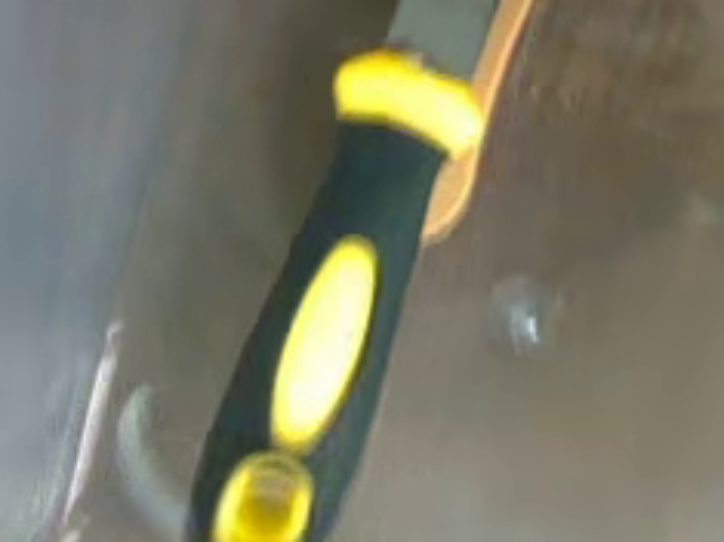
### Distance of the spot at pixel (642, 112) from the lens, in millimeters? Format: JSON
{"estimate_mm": 192}

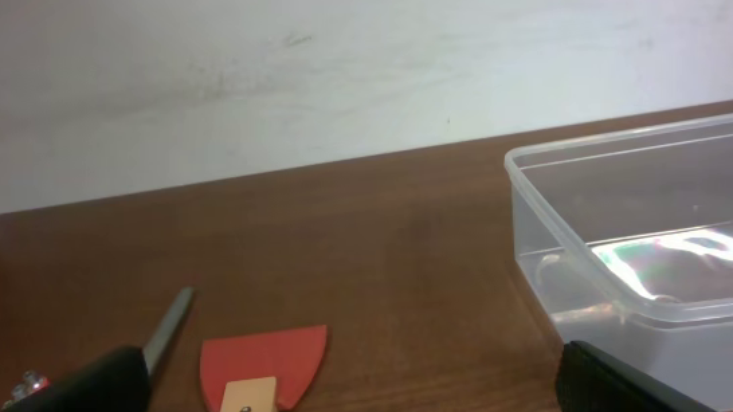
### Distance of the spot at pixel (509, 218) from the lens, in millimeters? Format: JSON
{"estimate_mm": 440}

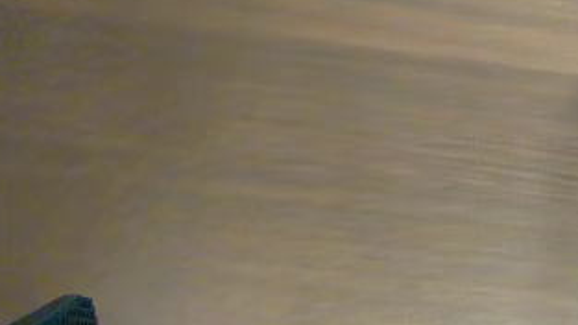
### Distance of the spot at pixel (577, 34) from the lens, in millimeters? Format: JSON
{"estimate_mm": 465}

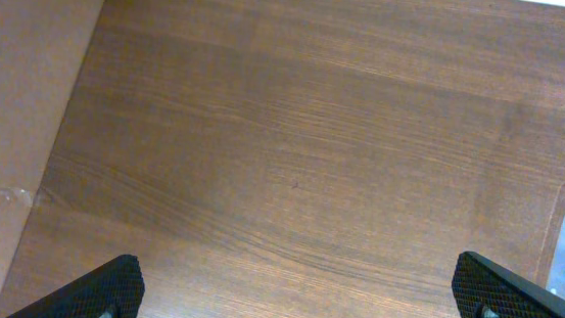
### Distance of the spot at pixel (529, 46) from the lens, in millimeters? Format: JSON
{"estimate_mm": 427}

